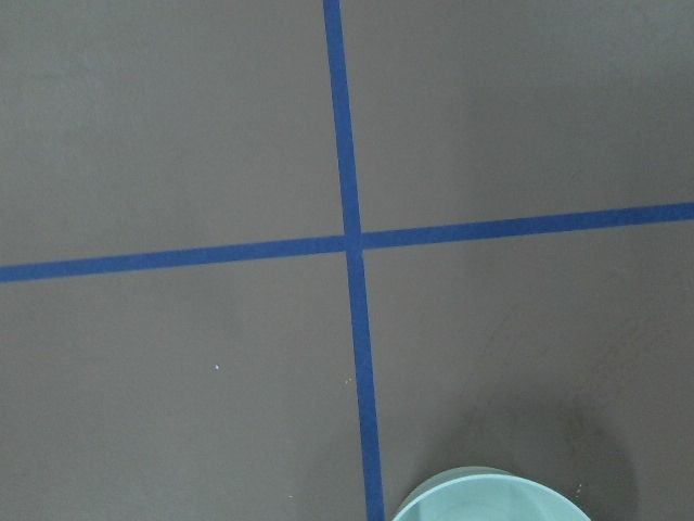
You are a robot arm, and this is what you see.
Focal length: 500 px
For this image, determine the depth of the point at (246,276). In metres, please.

Depth: 0.300 meters.

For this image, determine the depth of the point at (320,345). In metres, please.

Depth: 0.295 meters.

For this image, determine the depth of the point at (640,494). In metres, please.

Depth: 0.279 meters.

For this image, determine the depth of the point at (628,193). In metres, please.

Depth: 0.290 meters.

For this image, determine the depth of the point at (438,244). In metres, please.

Depth: 0.295 meters.

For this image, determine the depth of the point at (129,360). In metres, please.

Depth: 0.301 meters.

